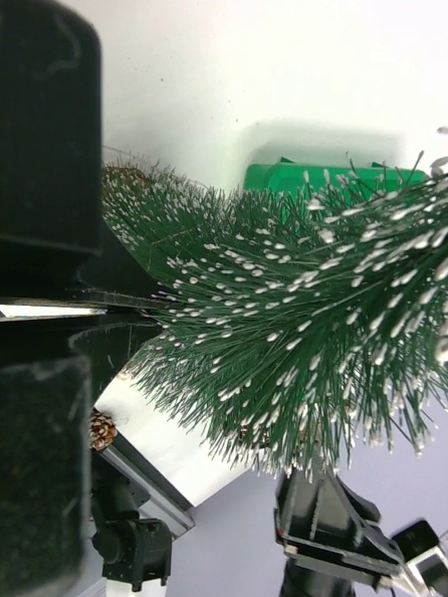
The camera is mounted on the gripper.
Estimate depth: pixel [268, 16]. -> About 35.8 cm.
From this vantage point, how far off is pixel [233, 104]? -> About 38.5 cm.
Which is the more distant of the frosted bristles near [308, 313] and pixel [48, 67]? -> The frosted bristles near [308, 313].
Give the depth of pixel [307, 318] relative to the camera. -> About 11.6 cm.
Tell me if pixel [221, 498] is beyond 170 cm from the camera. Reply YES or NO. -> NO.
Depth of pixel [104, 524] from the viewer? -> About 51.7 cm.
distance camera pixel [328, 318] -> About 11.3 cm.
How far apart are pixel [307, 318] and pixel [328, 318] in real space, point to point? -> About 0.6 cm.
